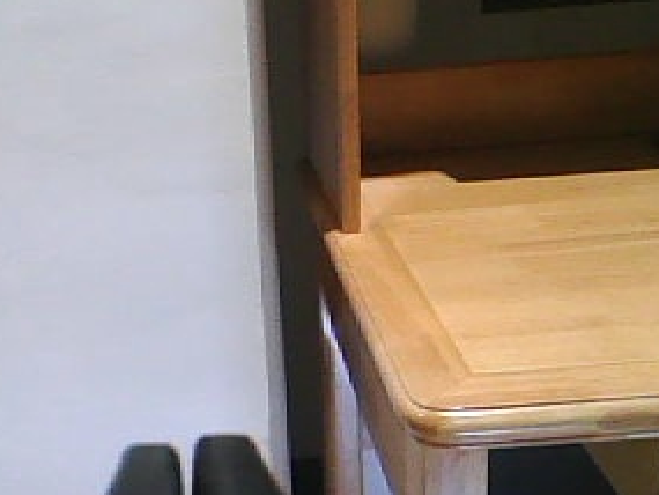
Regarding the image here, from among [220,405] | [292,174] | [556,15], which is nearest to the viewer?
[220,405]

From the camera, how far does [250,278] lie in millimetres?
905

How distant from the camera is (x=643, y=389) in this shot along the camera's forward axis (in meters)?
0.650

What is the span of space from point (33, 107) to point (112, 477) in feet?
1.050

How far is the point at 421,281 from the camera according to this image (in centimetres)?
80.5

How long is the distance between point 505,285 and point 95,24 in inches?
13.51

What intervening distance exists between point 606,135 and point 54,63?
1.802 ft

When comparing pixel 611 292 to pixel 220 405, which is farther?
pixel 220 405

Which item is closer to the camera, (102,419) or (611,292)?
(611,292)

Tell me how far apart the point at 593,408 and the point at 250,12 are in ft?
1.240

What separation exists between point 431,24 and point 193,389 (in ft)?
1.545

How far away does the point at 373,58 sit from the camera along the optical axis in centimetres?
114.7

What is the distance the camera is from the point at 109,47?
0.828 m

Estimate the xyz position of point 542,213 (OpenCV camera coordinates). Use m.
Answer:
(0.165, -0.026, 0.931)

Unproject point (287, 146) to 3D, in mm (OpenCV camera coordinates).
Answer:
(-38, -93, 1061)

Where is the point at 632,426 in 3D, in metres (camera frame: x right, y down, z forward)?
(0.159, 0.095, 0.640)

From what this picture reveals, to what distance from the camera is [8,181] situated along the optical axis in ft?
2.790

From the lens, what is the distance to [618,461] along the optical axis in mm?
711

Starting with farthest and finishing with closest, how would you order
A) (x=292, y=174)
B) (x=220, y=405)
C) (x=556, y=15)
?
(x=556, y=15) > (x=292, y=174) > (x=220, y=405)

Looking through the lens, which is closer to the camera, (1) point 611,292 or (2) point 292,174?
(1) point 611,292

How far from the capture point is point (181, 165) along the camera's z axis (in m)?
0.865

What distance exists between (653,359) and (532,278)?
0.134 meters

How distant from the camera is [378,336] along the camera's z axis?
0.724 m
